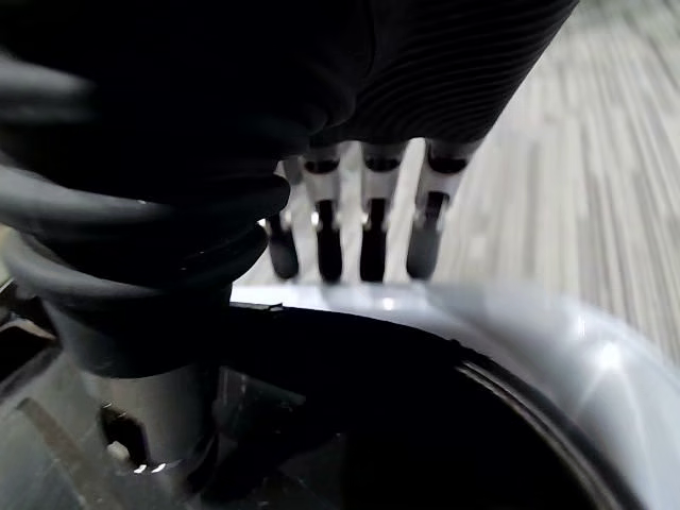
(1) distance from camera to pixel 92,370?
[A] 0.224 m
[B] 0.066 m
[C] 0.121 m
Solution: B
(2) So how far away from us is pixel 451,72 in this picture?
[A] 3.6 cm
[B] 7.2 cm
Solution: B
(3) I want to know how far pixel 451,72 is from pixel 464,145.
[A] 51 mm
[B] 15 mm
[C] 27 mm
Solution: A
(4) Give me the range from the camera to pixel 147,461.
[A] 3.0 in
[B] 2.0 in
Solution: A
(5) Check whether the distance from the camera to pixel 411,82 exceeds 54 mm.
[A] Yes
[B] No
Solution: A
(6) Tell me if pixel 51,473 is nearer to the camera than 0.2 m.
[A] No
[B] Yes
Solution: B
